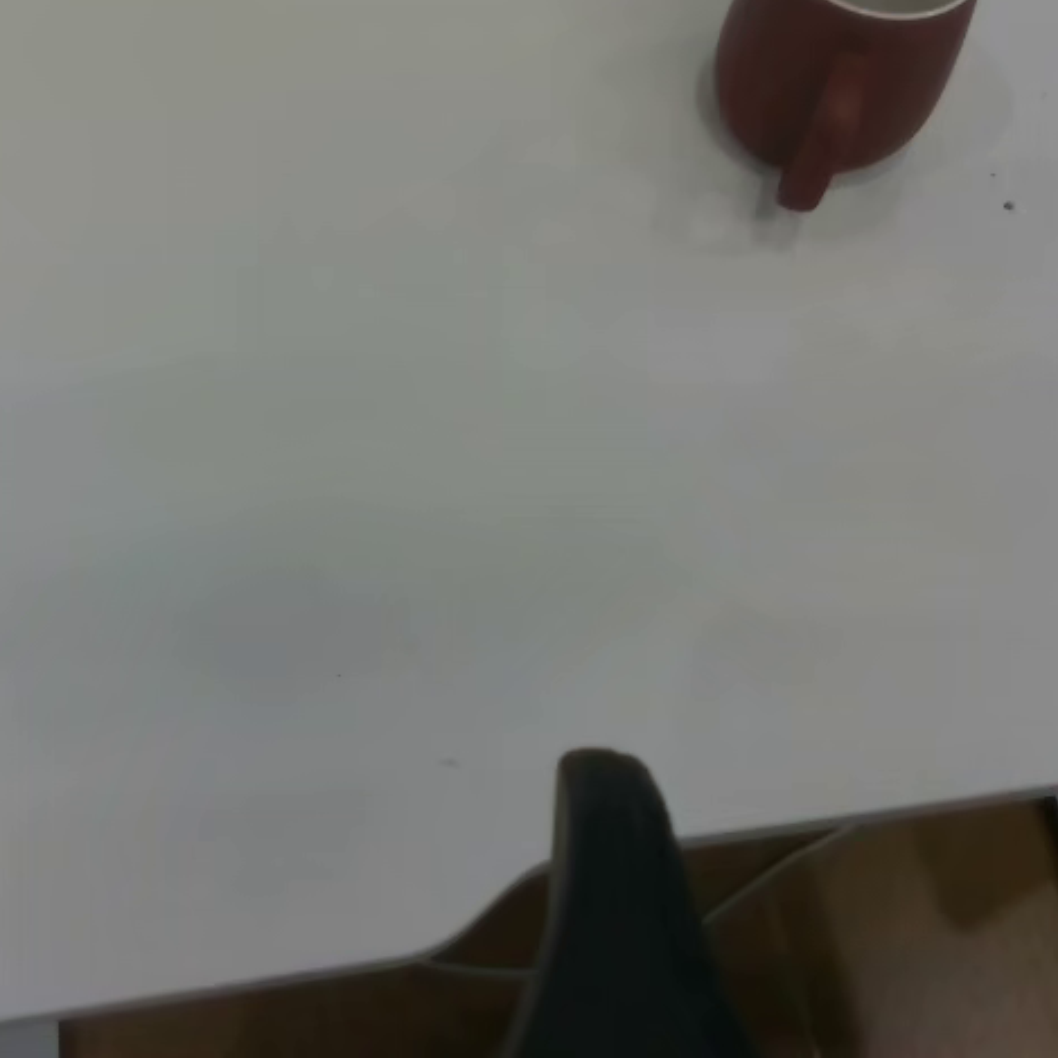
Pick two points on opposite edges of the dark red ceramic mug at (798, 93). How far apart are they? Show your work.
True span ≈ 8.5 cm
Edge pixels: (718, 93), (939, 93)
Span in the image = 939 - 718 = 221 px
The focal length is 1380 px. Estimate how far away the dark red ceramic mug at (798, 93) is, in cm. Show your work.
Depth = focal length * true span / span in the image = 1380 * 8.5 / 221 = 53.1 cm
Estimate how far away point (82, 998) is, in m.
0.434
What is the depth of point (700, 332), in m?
0.544
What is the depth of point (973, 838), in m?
1.346
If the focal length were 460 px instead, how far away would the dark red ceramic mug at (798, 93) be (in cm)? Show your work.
Depth = focal length * true span / span in the image = 460 * 8.5 / 221 = 17.7 cm
